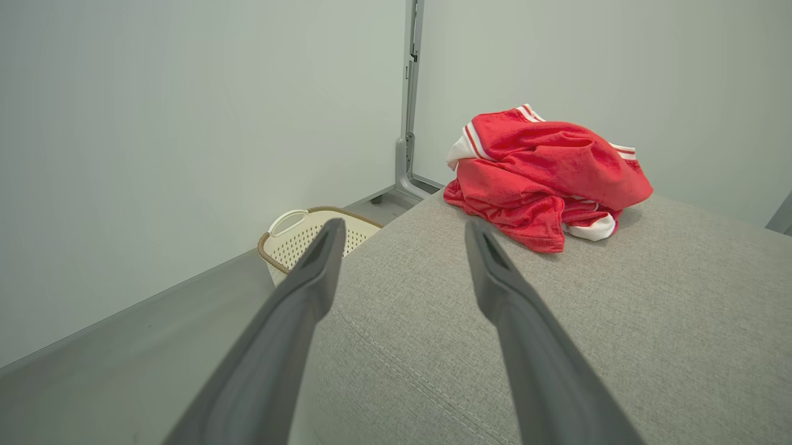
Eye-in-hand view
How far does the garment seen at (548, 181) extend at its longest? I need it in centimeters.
21.3
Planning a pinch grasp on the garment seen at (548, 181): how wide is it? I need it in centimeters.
14.2
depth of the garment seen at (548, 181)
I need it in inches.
12.3
